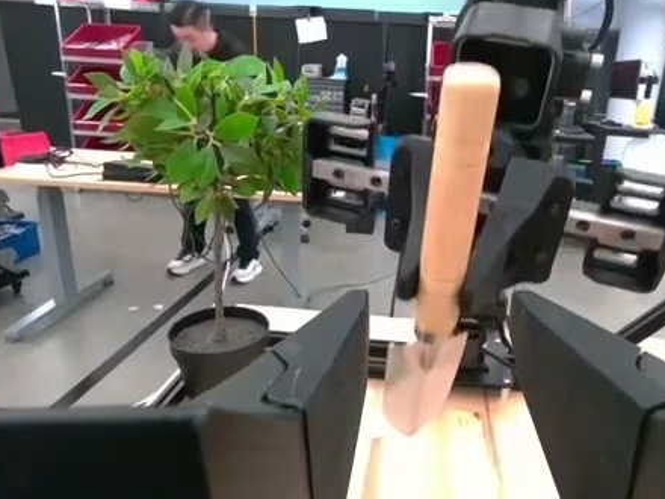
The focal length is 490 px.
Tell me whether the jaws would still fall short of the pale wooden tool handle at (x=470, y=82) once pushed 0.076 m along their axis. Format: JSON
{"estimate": false}

